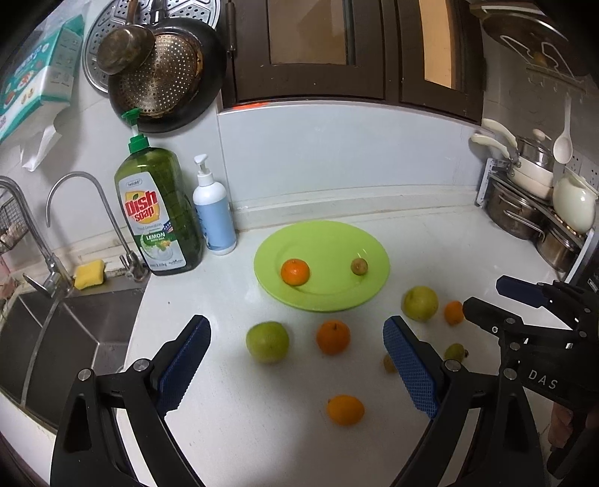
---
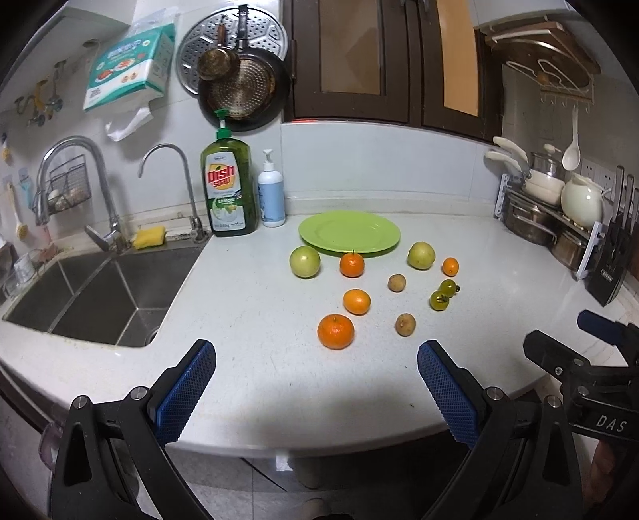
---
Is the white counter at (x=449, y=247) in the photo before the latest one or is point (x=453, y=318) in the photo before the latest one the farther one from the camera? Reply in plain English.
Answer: Probably the white counter at (x=449, y=247) in the photo before the latest one.
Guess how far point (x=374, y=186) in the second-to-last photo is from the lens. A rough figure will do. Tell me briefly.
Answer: 0.49 meters or so.
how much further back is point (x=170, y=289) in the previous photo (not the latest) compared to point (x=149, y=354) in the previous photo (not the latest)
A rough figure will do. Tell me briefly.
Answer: 0.10 meters more distance.
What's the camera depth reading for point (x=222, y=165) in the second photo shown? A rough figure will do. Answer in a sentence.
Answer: Point (x=222, y=165) in the second photo shown sits about 0.45 meters away.
